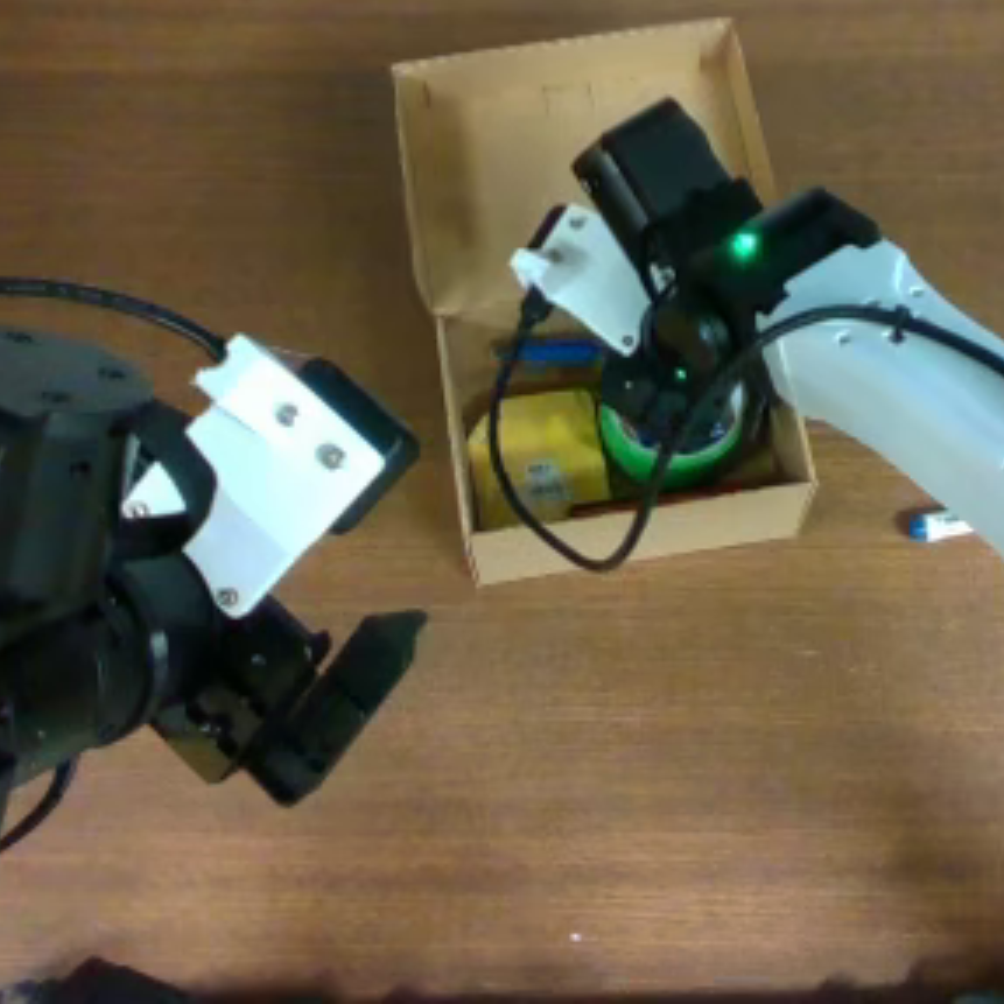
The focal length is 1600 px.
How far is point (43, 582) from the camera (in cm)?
40.2
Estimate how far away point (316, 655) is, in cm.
49.2
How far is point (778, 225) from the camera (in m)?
0.643
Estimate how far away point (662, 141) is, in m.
0.694
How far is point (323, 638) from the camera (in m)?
0.495
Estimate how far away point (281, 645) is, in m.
0.490
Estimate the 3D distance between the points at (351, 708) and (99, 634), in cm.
9.3
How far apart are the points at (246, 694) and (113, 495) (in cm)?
11.0
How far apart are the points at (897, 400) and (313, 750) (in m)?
0.231
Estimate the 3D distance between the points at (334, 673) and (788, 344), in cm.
21.0
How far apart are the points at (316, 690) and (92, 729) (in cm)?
8.4
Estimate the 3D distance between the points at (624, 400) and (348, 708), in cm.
32.2
